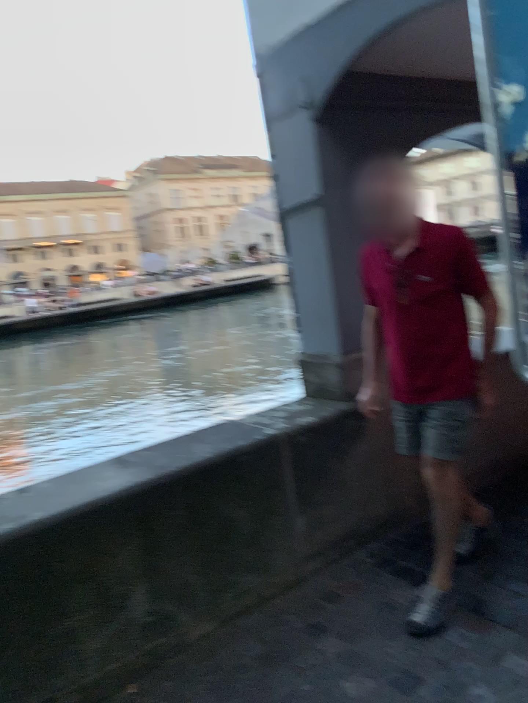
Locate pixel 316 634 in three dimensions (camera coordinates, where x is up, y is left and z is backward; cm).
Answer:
(-109, -20, -217)

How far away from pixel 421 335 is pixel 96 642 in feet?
5.17

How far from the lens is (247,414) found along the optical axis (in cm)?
272

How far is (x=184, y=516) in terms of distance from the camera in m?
2.21

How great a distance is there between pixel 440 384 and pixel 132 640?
145cm

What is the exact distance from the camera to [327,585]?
8.09 feet

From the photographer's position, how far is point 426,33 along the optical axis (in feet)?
7.83

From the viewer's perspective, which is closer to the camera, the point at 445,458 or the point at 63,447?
the point at 445,458

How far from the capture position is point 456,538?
268 cm

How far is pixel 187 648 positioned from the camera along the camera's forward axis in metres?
2.19

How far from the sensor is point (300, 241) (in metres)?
2.79

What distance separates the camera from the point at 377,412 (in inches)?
109

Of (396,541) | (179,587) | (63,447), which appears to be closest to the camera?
(179,587)

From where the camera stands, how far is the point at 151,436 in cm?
258

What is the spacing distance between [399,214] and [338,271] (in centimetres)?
73

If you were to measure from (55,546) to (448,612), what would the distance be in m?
1.44

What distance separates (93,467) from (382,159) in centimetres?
198

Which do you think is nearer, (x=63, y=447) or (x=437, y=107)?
(x=63, y=447)

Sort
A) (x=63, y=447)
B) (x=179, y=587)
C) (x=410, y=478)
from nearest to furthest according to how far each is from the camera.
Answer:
1. (x=179, y=587)
2. (x=63, y=447)
3. (x=410, y=478)

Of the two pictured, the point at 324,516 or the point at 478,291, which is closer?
the point at 478,291

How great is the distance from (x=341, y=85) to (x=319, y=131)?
0.96 feet

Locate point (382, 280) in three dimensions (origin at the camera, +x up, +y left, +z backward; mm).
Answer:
(237, -444, -2158)

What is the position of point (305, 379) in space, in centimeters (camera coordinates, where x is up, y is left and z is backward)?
(-18, -22, -295)
